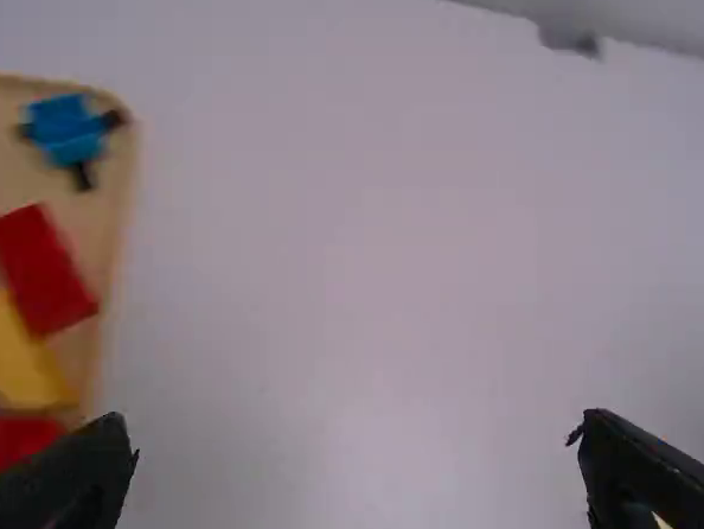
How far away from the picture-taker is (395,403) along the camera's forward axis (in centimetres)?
28.3

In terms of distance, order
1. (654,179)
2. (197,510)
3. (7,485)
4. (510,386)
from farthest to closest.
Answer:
(654,179) → (510,386) → (197,510) → (7,485)

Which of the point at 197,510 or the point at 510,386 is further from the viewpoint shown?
the point at 510,386

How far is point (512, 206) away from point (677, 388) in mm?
179

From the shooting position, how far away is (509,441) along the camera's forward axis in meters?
0.291

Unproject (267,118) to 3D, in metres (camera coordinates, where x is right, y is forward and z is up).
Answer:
(-0.060, 0.331, 0.104)

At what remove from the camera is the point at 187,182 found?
301 millimetres

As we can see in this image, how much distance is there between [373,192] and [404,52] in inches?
5.45

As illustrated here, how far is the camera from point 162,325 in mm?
267

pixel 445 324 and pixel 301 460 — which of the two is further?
pixel 445 324

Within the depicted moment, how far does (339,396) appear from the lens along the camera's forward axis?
0.908ft

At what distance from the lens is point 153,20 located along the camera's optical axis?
13.26 inches

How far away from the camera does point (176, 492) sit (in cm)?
24.1

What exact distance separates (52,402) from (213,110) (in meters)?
0.207

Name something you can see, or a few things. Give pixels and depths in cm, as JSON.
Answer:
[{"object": "red block", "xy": [40, 268], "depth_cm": 24.1}]

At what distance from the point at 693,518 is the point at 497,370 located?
0.818 feet

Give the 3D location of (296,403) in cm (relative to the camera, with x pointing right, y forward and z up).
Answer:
(-3.2, 27.0, -8.1)

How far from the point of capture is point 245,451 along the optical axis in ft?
0.836
